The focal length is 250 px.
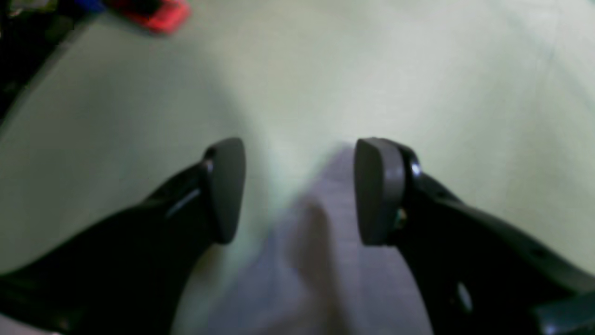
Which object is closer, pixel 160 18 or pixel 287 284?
pixel 287 284

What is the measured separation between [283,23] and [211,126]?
0.104 m

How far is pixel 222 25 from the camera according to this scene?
0.205 meters

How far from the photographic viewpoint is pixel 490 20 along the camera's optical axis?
204 mm

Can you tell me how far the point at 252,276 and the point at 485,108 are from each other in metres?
0.195

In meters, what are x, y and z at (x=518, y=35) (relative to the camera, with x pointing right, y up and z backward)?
(0.172, 0.108, -0.199)

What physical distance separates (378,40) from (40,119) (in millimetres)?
261

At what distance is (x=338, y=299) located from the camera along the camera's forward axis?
0.144m

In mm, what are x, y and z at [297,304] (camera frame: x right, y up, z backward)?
(-3, -76, -143)

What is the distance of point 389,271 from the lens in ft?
0.487

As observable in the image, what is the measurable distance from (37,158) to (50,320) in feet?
0.651

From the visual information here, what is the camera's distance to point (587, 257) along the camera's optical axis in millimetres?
150

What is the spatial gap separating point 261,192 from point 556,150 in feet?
0.660

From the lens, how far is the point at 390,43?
198 millimetres

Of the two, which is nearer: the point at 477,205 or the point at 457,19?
the point at 477,205

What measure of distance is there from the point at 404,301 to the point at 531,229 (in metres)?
0.093

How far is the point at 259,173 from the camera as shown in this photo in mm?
168

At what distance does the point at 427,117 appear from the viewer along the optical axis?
0.583 ft

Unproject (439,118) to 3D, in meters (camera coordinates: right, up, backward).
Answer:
(0.097, 0.037, -0.177)

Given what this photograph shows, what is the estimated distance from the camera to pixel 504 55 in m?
0.193
